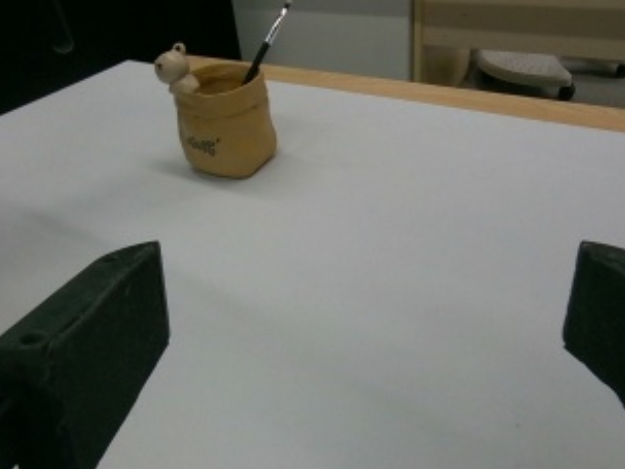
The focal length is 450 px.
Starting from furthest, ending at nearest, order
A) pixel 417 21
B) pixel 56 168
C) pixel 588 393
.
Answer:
pixel 417 21 > pixel 56 168 > pixel 588 393

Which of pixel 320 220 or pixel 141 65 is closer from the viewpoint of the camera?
pixel 320 220

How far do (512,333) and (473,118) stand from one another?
257 millimetres

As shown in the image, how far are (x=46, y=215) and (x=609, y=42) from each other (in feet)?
4.758

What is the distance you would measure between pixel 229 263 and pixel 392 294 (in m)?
0.112

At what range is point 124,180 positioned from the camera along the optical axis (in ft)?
1.342

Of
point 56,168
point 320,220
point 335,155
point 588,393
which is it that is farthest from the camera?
point 56,168

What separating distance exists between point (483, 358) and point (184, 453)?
152 millimetres

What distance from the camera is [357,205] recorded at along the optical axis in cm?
33.9

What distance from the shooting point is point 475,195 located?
332mm

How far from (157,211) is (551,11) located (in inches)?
53.49

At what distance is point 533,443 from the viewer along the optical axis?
0.190 meters

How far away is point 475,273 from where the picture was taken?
10.67 inches

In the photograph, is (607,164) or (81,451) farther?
(607,164)

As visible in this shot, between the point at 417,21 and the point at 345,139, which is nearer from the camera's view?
the point at 345,139

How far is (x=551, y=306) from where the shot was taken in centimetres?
24.5

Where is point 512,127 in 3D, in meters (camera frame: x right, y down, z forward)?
(0.185, -0.099, 0.406)

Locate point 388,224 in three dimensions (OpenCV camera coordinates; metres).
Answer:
(0.055, -0.007, 0.318)

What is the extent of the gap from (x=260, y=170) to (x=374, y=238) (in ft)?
0.455

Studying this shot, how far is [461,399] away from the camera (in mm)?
210

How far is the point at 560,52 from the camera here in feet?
4.284

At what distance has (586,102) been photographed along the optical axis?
1.733 meters

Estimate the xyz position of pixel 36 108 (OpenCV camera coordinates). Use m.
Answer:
(-0.357, -0.163, 0.585)
